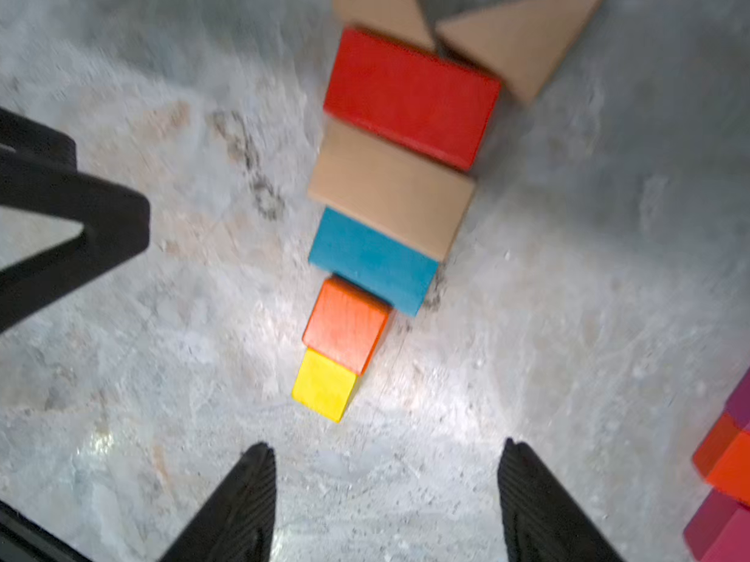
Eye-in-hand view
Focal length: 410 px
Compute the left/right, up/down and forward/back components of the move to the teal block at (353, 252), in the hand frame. left: 1.2 centimetres, up: 1.9 centimetres, forward: 8.4 centimetres
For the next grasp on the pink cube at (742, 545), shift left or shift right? right
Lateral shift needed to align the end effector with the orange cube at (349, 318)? left: 1.4 centimetres
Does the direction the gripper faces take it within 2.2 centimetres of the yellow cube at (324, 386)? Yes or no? no
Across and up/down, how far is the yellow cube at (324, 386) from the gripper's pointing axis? left: 2.6 centimetres, down: 3.6 centimetres
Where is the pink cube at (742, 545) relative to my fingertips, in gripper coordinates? right: 13.7 centimetres, down: 7.3 centimetres, forward: 3.4 centimetres
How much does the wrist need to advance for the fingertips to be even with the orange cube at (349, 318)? 7.6 centimetres
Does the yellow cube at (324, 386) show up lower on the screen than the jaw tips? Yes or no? no
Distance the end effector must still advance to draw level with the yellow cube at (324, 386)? 7.4 centimetres
